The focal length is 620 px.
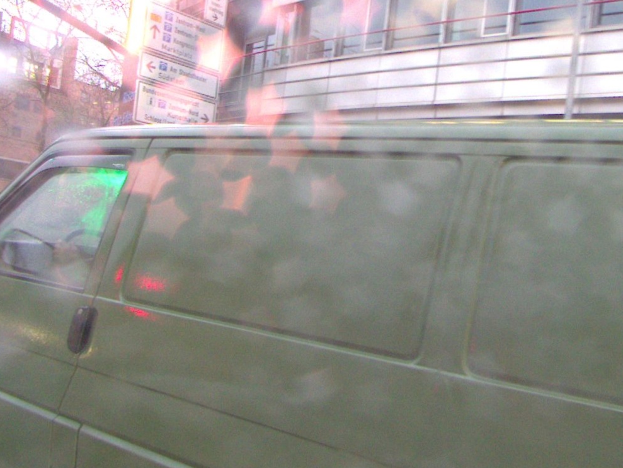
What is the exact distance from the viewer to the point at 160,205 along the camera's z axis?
219 centimetres

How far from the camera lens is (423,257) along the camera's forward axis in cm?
140

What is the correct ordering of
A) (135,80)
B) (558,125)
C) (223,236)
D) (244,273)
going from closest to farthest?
(558,125) < (244,273) < (223,236) < (135,80)

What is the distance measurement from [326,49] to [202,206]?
2.05 ft

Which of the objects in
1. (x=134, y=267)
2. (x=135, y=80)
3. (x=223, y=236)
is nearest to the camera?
(x=223, y=236)

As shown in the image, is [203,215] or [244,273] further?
[203,215]

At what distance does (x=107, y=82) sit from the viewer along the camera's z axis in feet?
51.4

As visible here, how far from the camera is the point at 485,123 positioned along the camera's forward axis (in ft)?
5.54

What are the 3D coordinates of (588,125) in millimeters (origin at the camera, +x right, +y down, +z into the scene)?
(686, -258, 1488)

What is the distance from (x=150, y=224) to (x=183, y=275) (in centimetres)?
28

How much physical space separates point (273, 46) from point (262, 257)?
689 millimetres

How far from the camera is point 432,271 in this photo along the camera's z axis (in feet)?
4.55

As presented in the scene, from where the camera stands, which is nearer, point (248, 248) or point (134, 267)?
point (248, 248)

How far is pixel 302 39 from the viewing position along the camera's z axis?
1874 mm

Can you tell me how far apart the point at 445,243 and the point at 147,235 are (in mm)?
1141

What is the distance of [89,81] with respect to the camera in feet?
51.0

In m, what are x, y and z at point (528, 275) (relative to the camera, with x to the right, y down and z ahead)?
(0.46, 0.09, 1.28)

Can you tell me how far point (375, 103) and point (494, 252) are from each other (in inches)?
24.9

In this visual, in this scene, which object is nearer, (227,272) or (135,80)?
(227,272)

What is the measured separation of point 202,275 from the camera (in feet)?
6.26

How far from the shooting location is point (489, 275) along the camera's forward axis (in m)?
1.33

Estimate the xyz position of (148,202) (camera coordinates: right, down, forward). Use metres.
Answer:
(-0.55, -0.10, 2.19)

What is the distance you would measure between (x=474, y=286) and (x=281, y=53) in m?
1.01
